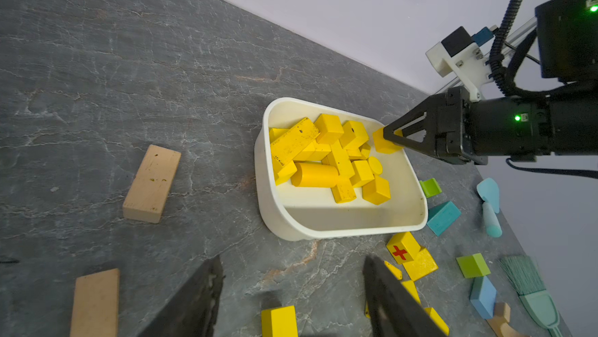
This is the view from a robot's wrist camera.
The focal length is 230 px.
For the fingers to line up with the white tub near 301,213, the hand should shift two centimetres right.
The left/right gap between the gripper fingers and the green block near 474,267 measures thirty-one centimetres right.
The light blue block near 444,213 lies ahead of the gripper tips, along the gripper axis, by twenty-five centimetres.
